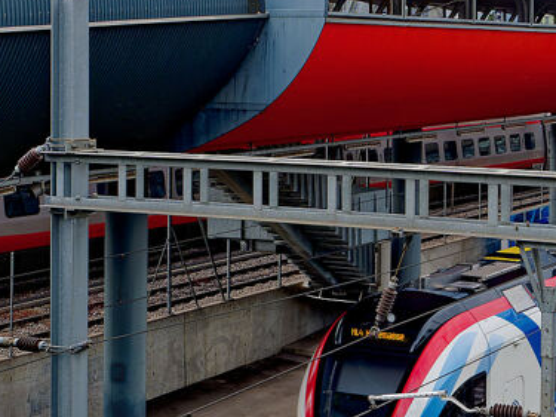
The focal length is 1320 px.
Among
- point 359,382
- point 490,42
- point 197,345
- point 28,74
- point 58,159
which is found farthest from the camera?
point 197,345

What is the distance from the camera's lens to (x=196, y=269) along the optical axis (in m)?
28.1

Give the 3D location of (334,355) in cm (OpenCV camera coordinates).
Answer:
(71, 184, 1656)

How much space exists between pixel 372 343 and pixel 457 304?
4.53ft

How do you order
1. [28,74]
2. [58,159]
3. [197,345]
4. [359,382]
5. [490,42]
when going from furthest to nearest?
[197,345] > [490,42] > [359,382] > [28,74] > [58,159]

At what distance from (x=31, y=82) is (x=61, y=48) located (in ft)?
8.36

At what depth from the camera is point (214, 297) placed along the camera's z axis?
2564 cm

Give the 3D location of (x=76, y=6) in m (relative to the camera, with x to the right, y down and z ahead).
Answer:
(-1.68, -1.69, 11.39)

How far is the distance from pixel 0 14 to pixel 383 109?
7.22 metres

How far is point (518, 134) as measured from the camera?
129ft

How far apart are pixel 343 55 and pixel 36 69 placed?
4314 mm

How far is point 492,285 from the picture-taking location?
59.6 feet

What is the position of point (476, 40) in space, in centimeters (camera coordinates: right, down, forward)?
(296, -250, 1955)

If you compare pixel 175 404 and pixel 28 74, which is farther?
pixel 175 404

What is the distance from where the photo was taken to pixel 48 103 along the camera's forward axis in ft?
47.0

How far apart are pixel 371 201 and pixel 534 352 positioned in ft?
18.1

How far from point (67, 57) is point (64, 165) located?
0.92m

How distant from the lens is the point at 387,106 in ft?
62.2

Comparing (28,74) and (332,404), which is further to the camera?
(332,404)

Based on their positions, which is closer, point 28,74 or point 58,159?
point 58,159

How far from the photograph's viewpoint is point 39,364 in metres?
20.0

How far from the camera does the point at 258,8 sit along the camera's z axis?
16.2 meters

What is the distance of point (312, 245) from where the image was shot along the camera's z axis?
20.0m
